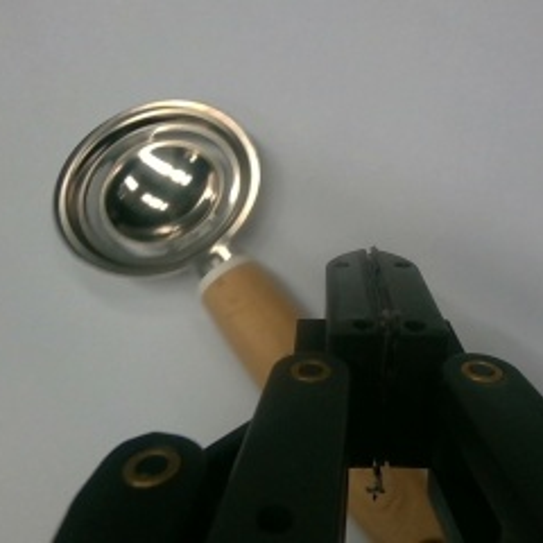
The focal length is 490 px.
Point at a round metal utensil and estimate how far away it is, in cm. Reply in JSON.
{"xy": [157, 186], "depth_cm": 17.5}
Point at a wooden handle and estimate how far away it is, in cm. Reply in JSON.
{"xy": [254, 311], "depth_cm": 14.3}
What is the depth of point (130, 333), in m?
0.168
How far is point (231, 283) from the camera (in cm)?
14.7
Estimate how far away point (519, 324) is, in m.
0.156
